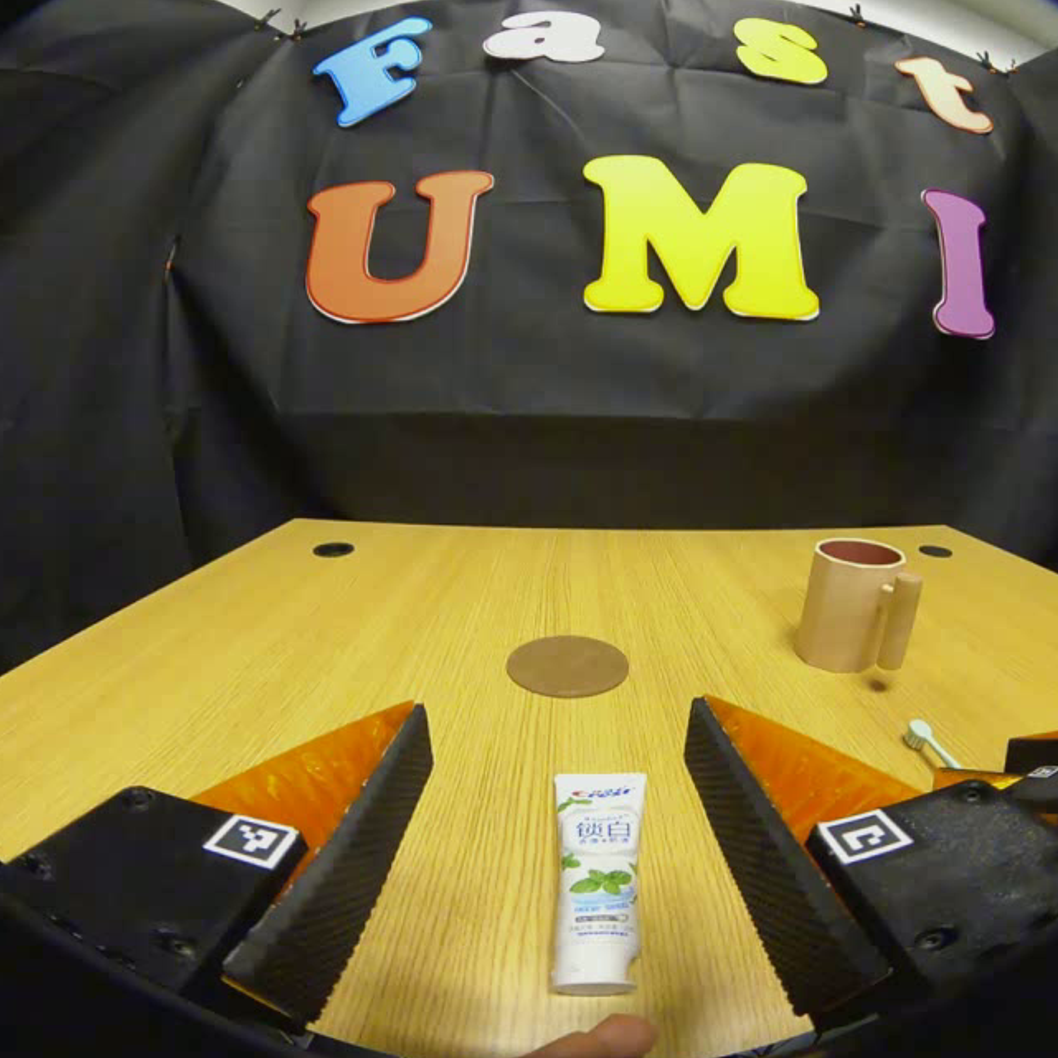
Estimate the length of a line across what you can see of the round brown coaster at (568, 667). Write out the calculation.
Actual size ≈ 9.2 cm
Edge pixels: (505, 667), (629, 667)
Size in the image = 629 - 505 = 124 px
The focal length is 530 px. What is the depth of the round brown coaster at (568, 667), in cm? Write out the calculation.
Depth = focal length × actual size / size in the image = 530 × 9.2 / 124 = 39.3 cm
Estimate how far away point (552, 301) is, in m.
0.67
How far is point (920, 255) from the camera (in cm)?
61.6
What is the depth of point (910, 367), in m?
0.66
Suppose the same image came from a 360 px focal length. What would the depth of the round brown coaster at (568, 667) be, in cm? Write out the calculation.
Depth = focal length × actual size / size in the image = 360 × 9.2 / 124 = 26.7 cm
